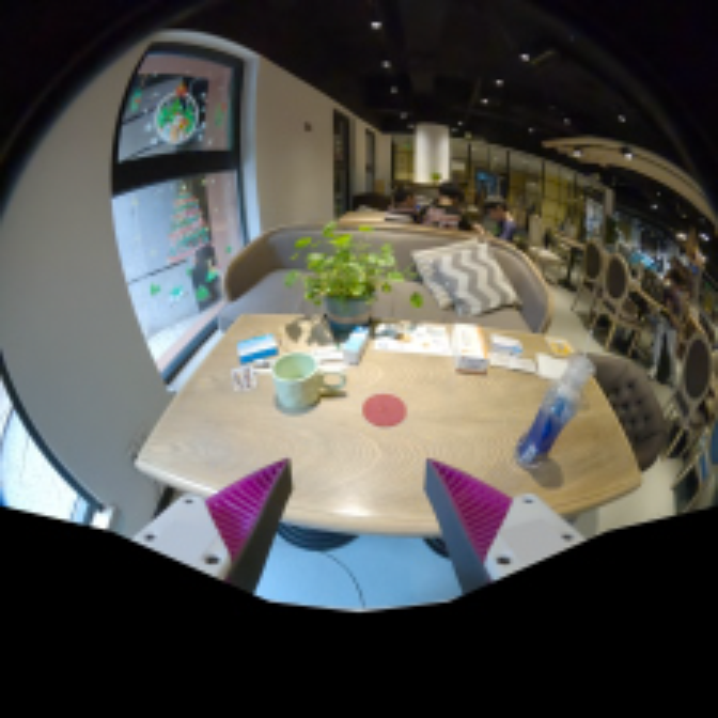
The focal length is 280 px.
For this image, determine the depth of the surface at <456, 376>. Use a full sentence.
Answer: The depth of the surface at <456, 376> is 66.0 centimetres.
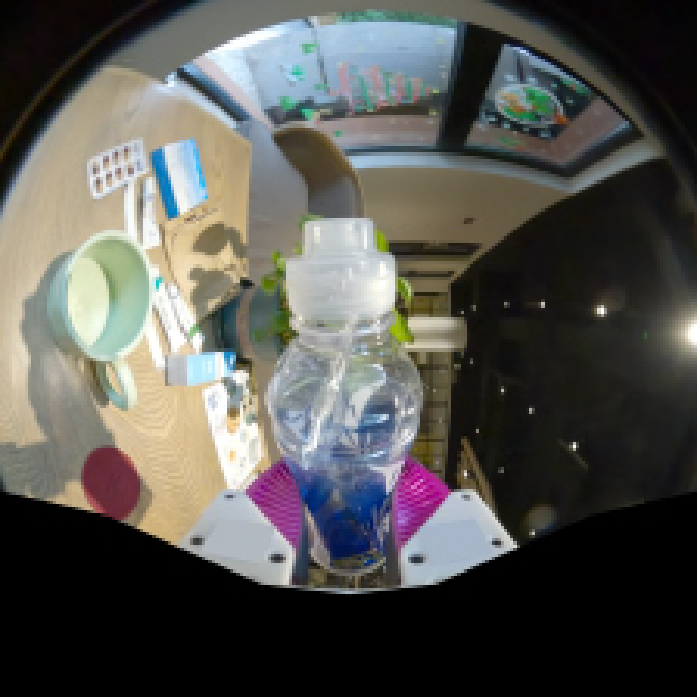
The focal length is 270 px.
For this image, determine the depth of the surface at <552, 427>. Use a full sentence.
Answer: The depth of the surface at <552, 427> is 247.6 centimetres.
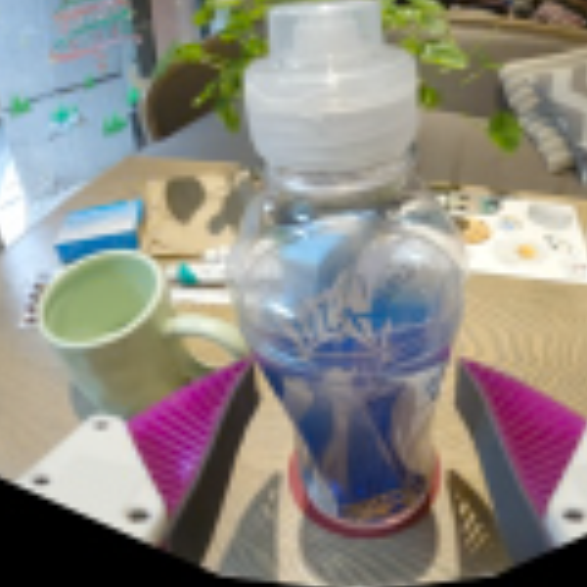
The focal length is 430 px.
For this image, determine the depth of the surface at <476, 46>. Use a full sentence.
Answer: The depth of the surface at <476, 46> is 108.0 centimetres.
